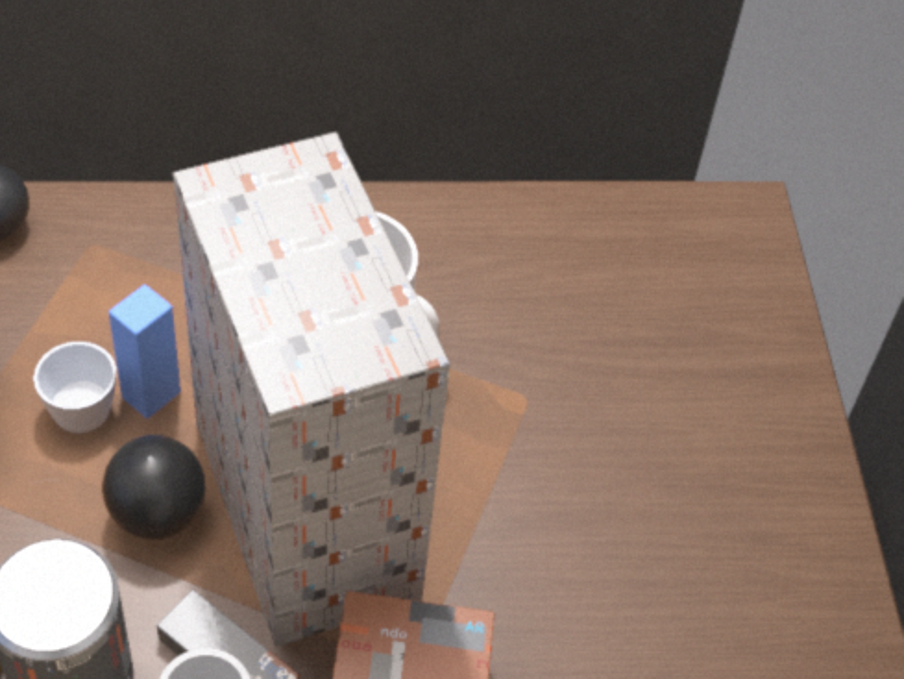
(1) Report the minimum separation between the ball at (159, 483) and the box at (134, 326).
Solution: 1.6 inches
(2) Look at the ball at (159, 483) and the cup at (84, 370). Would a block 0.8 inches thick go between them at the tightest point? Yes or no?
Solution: yes
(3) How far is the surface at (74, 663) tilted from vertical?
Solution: 1 degree
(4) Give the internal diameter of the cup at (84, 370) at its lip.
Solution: 2.0 inches
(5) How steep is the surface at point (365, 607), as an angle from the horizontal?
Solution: 0 degrees
